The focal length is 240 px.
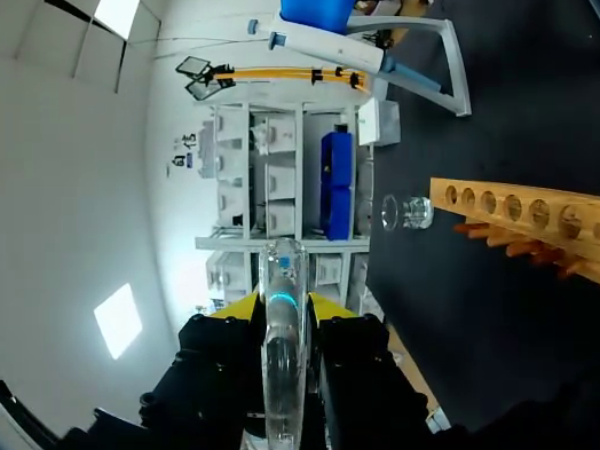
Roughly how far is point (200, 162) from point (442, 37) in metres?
2.393

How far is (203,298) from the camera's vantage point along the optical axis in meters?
2.638

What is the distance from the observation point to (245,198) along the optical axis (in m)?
1.847

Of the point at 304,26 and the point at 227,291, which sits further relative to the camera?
the point at 227,291

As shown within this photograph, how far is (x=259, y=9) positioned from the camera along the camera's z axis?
1866 millimetres

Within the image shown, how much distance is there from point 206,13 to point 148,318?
145.75 inches

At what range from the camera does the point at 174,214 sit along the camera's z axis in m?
2.382

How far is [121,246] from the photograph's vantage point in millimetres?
1903

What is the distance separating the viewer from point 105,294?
5.253 ft

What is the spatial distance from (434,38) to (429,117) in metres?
0.155

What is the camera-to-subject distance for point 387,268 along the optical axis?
60.8cm

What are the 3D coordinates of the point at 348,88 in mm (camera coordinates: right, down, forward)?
(504, -1342, 2100)

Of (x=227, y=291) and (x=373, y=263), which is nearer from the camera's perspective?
(x=373, y=263)

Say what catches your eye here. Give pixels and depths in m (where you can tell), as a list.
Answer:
- test tube (283, 364)
- glass beaker (407, 212)
- pipette (326, 49): 0.194 m

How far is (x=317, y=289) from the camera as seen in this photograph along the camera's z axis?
2175 millimetres

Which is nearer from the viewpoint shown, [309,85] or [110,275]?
[110,275]

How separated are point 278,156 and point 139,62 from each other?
192.6cm

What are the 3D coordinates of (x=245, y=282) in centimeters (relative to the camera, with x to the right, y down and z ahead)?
(-48.4, 52.1, 210.5)
